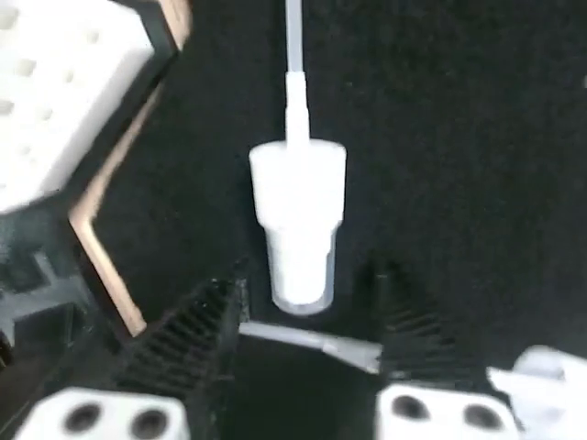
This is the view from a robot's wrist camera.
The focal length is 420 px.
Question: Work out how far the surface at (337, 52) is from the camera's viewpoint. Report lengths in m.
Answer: ~0.103m.

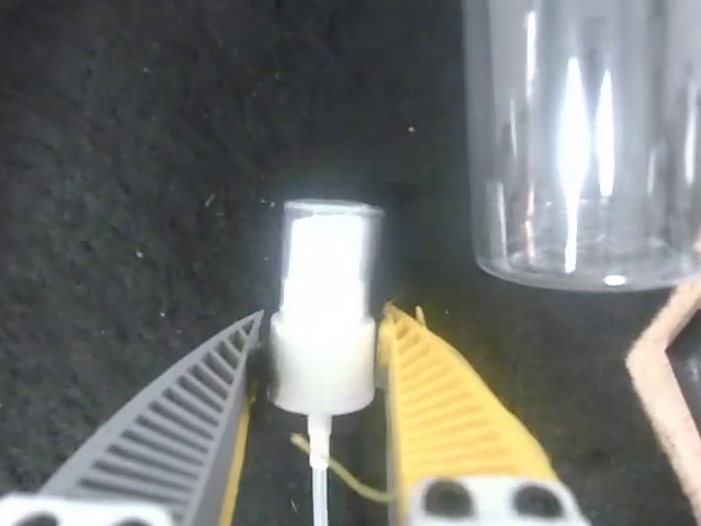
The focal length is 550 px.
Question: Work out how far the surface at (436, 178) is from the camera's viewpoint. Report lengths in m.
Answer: ~0.130m.

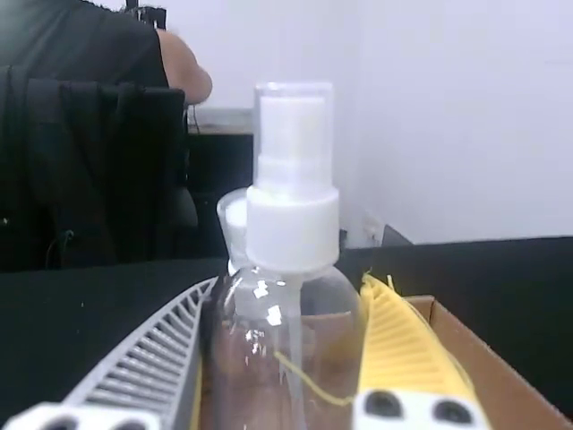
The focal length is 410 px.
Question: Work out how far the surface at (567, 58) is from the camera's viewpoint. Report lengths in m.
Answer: ~0.714m.

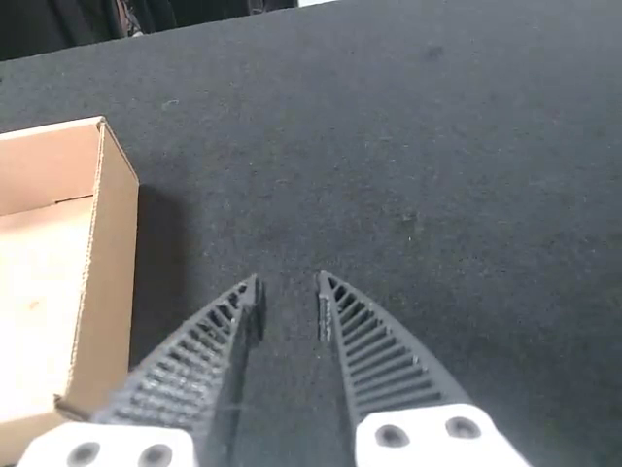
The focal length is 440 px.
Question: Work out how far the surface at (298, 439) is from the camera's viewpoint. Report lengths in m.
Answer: ~0.185m.

